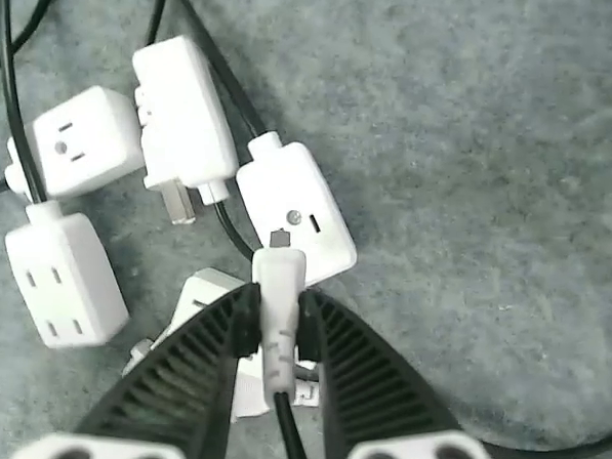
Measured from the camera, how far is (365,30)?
0.581 feet

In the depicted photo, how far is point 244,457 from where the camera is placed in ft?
0.65

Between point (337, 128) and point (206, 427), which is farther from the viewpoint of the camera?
point (337, 128)

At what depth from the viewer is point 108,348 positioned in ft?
0.68

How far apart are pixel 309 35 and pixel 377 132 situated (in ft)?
0.15

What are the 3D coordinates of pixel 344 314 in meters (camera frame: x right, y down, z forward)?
(0.010, 0.022, 0.119)

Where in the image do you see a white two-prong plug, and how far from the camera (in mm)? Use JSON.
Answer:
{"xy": [279, 274], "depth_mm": 134}

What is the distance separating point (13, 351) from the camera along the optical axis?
0.21 meters

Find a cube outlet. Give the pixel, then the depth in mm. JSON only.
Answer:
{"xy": [78, 139], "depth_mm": 184}

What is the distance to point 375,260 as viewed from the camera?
0.601 ft

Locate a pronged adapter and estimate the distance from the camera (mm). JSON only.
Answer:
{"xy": [181, 109], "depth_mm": 170}

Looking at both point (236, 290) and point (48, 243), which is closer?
point (236, 290)

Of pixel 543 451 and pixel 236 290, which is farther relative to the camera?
pixel 543 451

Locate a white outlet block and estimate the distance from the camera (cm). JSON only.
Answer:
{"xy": [308, 201], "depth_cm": 17.1}

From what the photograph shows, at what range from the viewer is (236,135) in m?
0.19

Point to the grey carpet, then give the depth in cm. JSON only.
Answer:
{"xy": [487, 135], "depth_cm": 17.2}

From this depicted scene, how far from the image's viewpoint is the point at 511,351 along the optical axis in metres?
0.18

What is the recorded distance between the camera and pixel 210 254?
0.20 meters

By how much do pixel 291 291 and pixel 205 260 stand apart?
0.243ft

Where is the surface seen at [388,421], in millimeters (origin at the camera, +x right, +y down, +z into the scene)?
(15, 35, 85)

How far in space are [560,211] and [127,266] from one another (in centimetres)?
17.6

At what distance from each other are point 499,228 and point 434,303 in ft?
0.12
